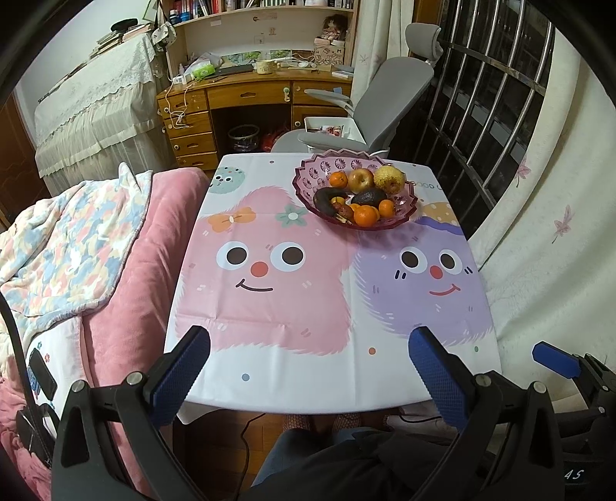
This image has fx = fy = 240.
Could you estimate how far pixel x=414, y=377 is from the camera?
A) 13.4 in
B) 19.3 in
A

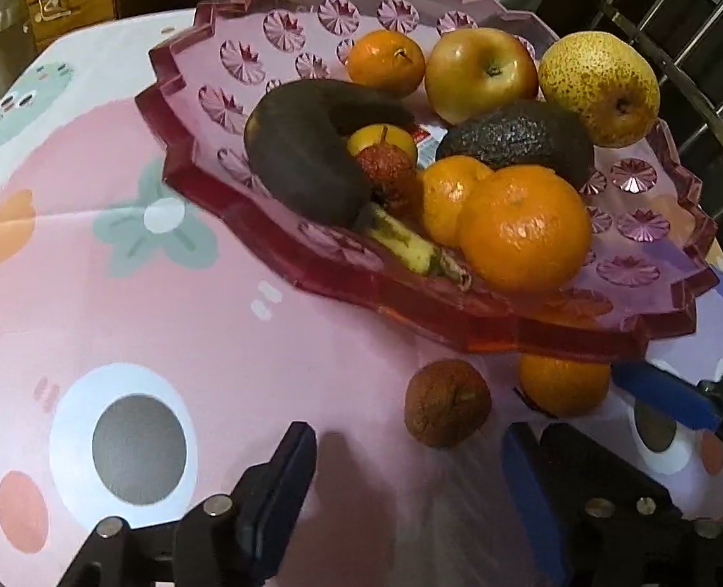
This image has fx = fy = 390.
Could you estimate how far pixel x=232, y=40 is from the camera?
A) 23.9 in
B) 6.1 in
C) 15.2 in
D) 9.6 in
B

